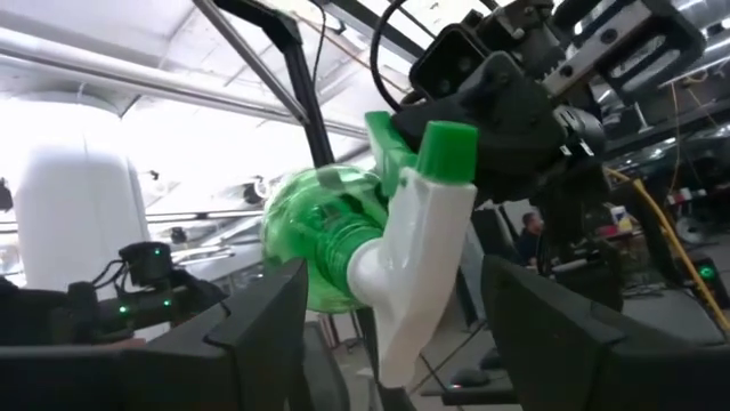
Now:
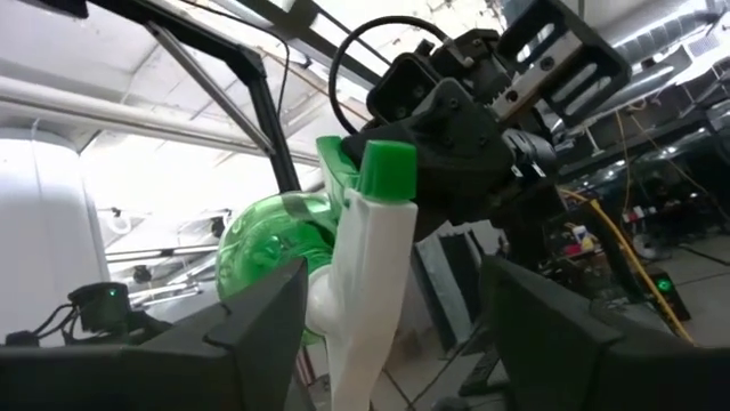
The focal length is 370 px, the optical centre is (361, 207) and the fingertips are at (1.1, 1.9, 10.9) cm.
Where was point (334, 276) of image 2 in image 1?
[385, 251]
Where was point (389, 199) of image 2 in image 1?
[449, 180]
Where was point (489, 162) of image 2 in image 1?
[539, 141]
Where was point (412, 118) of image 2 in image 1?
[459, 93]
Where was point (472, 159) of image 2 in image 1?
[521, 137]
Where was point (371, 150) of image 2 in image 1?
[432, 131]
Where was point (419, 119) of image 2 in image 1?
[466, 95]
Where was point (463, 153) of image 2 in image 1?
[511, 130]
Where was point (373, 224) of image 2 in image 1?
[432, 203]
